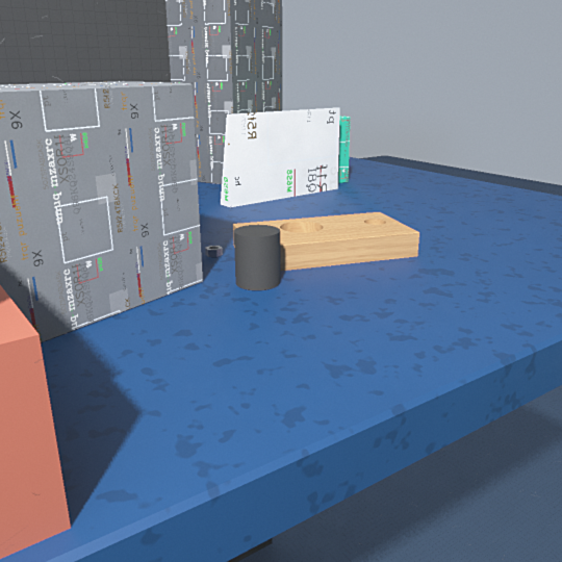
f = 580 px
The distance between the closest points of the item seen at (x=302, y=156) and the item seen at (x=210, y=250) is 5.1 inches.
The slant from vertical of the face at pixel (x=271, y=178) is 0°.
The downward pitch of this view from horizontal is 20°.
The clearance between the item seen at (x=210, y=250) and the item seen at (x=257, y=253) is 1.6 inches.
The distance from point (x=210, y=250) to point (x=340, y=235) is 3.3 inches.
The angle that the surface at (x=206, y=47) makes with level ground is 90°.
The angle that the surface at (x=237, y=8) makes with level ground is 90°.
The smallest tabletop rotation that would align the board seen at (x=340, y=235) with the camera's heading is 73°.
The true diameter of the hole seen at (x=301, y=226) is 1.1 inches.
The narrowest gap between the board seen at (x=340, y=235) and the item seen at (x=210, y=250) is 0.4 inches.
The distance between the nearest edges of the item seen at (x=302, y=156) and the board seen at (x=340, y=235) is 4.5 inches.
